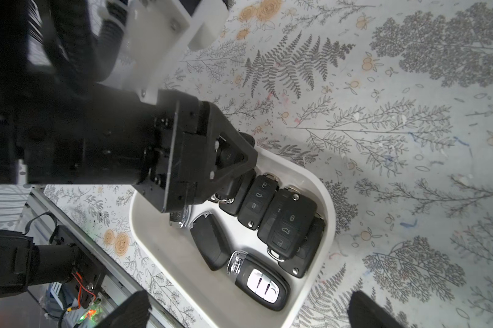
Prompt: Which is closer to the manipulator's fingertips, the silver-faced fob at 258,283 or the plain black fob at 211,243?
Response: silver-faced fob

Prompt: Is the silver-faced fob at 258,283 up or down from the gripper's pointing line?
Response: down

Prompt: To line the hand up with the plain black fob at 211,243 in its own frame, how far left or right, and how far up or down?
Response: left by 4.9 cm and down by 9.6 cm

